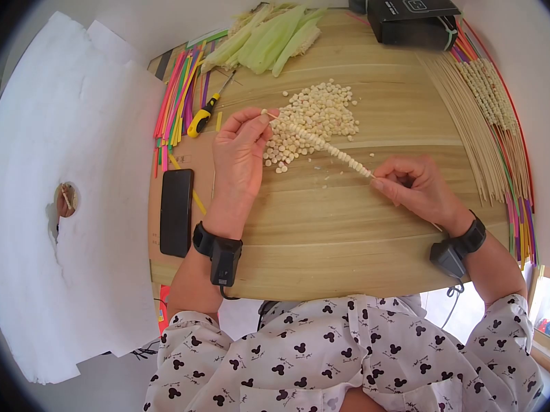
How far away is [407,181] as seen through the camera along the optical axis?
242 millimetres

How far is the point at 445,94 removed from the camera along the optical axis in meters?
0.243

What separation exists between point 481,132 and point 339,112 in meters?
0.276

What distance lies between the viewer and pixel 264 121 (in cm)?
25.2

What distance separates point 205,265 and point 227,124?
7.85 inches

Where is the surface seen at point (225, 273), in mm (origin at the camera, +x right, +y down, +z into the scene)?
(-62, 83, 246)

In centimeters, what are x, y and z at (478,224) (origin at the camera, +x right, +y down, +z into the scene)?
(26.9, 2.6, 18.1)

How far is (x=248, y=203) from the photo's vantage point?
27.5 centimetres

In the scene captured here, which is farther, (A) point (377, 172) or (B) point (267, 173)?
(B) point (267, 173)

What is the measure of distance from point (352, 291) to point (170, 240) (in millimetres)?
329

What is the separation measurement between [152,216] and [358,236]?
38.7 centimetres

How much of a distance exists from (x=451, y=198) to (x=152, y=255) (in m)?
0.533

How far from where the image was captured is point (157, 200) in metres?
0.376

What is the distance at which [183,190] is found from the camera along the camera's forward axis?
1.187 feet

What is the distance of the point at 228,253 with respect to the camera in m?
0.230

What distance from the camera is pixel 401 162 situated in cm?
21.0

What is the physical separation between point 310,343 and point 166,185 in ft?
1.197

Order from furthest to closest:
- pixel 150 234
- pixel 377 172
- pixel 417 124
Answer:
pixel 150 234, pixel 417 124, pixel 377 172

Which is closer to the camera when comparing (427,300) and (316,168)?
(316,168)

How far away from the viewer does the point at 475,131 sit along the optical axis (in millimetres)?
224

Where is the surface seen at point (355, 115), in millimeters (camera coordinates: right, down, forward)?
(127, -145, 295)

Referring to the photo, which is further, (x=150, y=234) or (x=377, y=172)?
(x=150, y=234)

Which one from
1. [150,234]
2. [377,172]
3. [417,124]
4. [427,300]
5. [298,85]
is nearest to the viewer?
[377,172]
